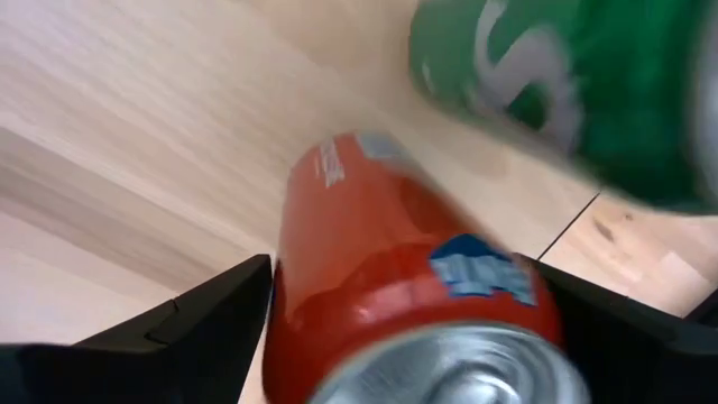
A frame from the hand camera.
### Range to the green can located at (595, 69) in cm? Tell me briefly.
Approximately 5.5 centimeters.

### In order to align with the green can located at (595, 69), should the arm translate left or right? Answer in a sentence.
The answer is right.

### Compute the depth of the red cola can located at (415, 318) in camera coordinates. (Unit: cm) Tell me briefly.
Maybe 6.4 centimeters.

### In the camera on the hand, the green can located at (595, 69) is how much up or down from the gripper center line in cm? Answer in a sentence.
The green can located at (595, 69) is 5.6 centimeters up.

